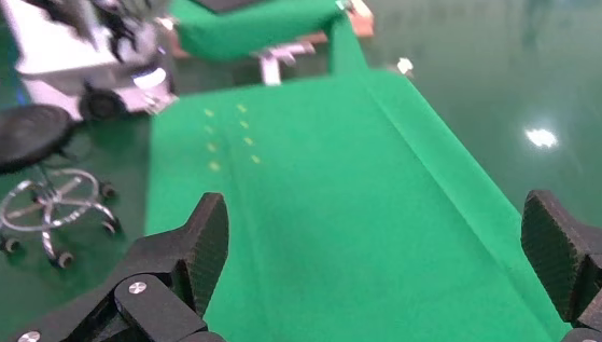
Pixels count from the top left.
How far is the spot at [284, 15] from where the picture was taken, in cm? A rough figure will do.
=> Approximately 146 cm.
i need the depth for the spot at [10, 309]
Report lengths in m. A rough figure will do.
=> I'd say 1.36 m.
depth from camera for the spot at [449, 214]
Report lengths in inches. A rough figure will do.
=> 27 in, roughly.
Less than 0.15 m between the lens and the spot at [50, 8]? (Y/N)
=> N.
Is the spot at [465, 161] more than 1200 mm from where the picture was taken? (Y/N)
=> N.
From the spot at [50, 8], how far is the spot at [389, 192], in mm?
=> Close to 578 mm.
